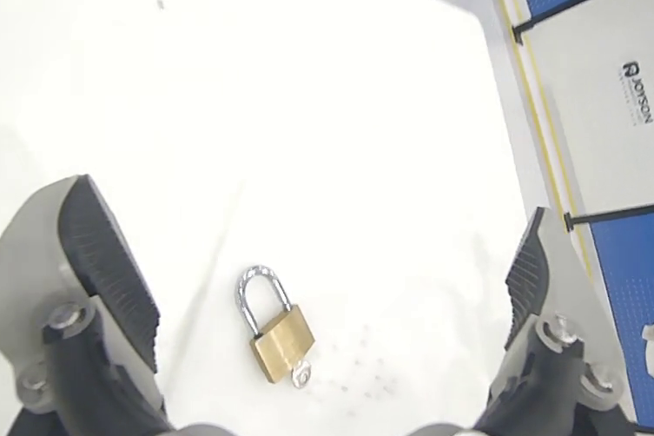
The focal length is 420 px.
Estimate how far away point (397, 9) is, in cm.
50.0
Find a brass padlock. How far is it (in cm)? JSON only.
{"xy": [280, 344], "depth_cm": 29.1}
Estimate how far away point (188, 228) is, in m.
0.264
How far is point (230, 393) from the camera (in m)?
0.266
